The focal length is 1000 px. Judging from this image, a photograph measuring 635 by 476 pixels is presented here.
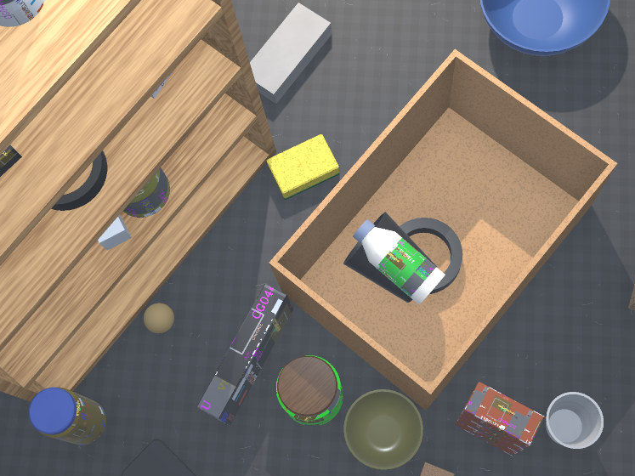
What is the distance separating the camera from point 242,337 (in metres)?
1.31

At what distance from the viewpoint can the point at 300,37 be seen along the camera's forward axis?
58.95 inches

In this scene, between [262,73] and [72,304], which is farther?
[262,73]

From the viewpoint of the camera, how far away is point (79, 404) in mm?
1271

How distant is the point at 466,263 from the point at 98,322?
53.0cm

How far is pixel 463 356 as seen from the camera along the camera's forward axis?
125.6 cm

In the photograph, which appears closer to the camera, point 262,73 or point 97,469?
point 97,469

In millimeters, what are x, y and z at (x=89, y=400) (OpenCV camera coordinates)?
(-307, 219, 1341)

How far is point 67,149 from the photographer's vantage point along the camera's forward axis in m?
1.02

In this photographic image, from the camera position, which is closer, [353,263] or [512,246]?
[353,263]

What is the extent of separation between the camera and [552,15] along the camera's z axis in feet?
4.96

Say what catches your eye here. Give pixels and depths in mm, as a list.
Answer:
- bowl (544, 11): 1516 mm
- block (289, 51): 1492 mm
- jar (309, 390): 1280 mm

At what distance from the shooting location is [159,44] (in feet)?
3.43

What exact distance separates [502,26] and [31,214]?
813 mm

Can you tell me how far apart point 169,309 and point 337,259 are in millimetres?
249

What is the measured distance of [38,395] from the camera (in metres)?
1.26

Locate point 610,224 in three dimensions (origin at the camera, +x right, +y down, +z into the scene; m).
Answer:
(0.417, -0.019, 1.419)

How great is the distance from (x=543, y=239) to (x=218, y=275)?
46.7 centimetres
